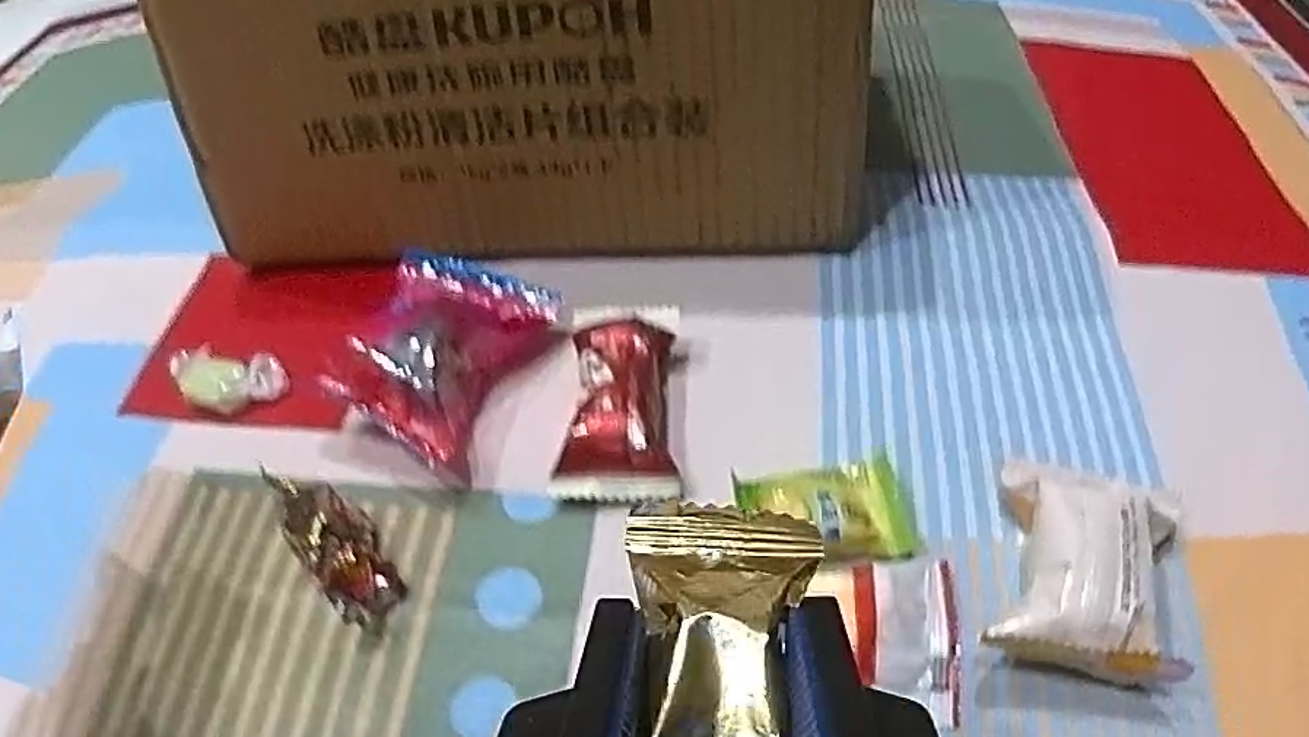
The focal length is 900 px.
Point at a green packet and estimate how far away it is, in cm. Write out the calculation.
Pixel: (858, 507)
Endpoints: (818, 469), (834, 560)
Apparent size = √((834 - 818)² + (560 - 469)²) = 92 px
True size ≈ 2.4 cm
Depth = focal length × true size / apparent size = 900 × 2.4 / 92 = 23.5 cm
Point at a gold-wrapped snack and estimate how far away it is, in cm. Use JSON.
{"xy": [720, 578], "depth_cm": 12.1}
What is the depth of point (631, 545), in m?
0.125
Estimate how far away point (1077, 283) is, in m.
0.287
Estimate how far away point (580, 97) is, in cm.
25.5
